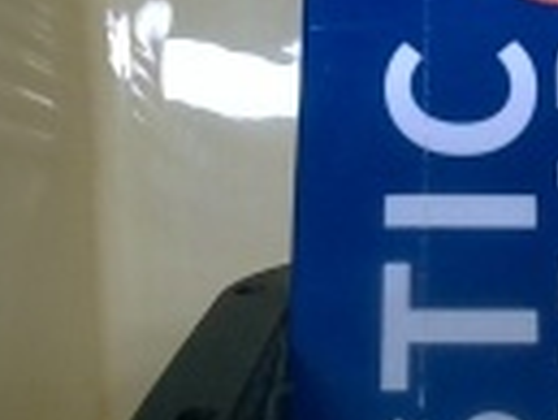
farthest of pixel 209,214 and pixel 417,344 = pixel 209,214
larger camera distance pixel 322,123 or pixel 84,2 = pixel 84,2
d(pixel 209,214, pixel 322,123) (cm) = 20.9
pixel 261,54 distance from viewpoint (cm) = 29.9
pixel 62,331 depth from viewpoint (cm) = 26.4
